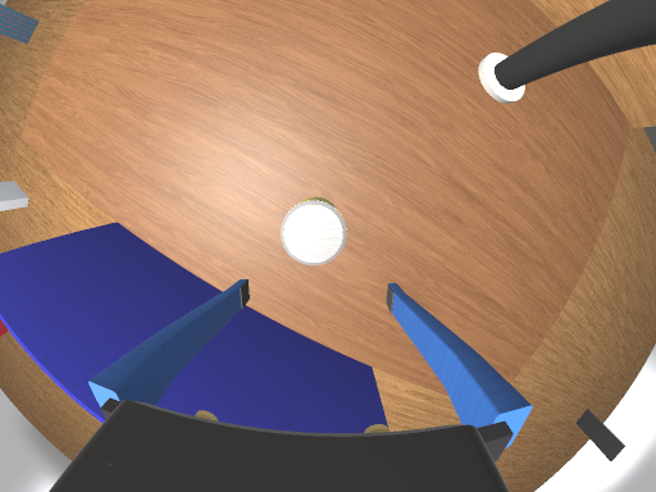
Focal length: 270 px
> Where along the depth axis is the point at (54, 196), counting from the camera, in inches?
around 40.8 inches
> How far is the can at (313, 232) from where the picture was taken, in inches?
around 10.5 inches
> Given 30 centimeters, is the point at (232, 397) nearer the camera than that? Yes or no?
no
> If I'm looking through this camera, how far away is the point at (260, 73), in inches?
around 13.4 inches
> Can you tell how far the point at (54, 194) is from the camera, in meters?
around 1.032 meters
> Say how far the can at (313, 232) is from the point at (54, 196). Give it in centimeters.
around 181.3 centimeters
